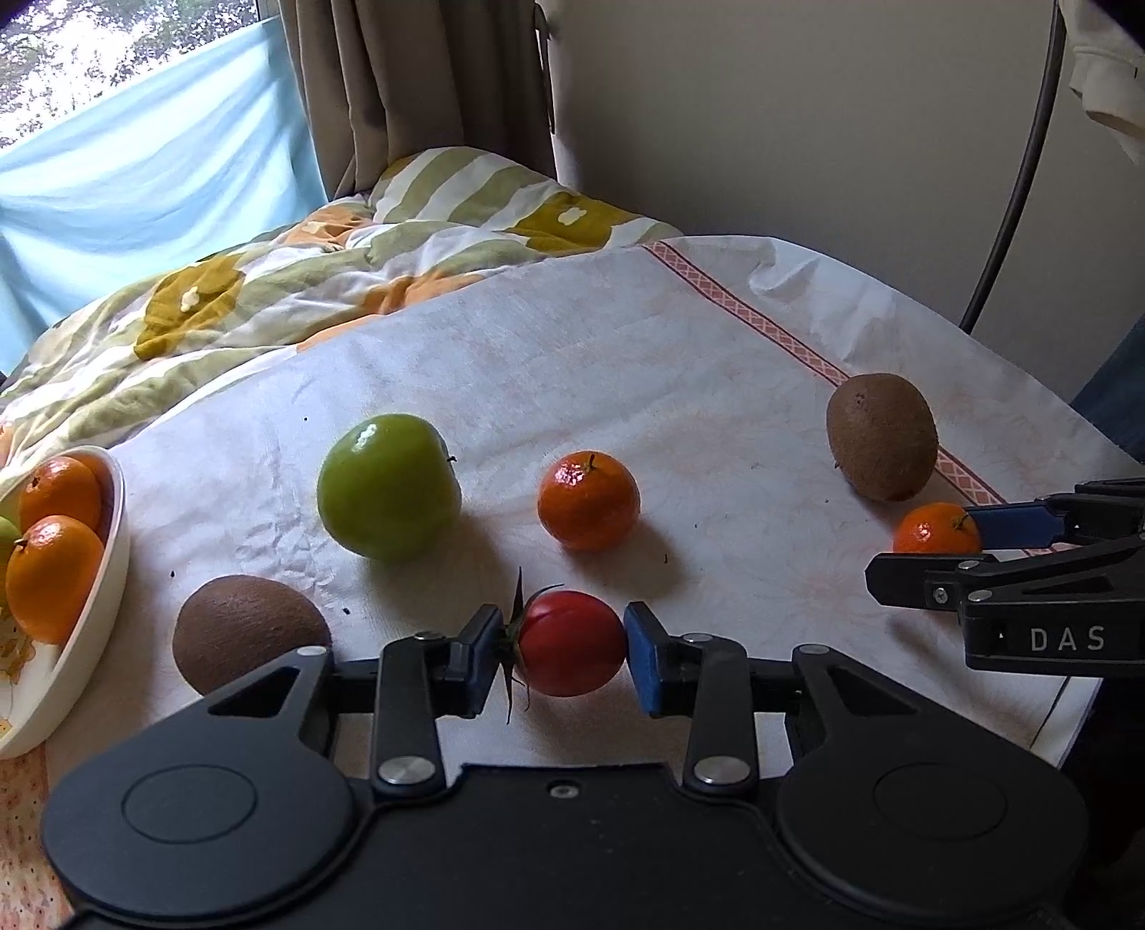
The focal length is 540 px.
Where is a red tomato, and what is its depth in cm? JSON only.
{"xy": [571, 642], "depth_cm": 13.4}
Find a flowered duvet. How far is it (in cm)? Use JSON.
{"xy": [323, 287], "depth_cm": 70.2}
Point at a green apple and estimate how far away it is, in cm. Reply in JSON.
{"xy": [388, 496], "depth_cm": 17.9}
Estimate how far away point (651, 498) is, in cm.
22.0
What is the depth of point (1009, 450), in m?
0.197
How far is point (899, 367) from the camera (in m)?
0.248
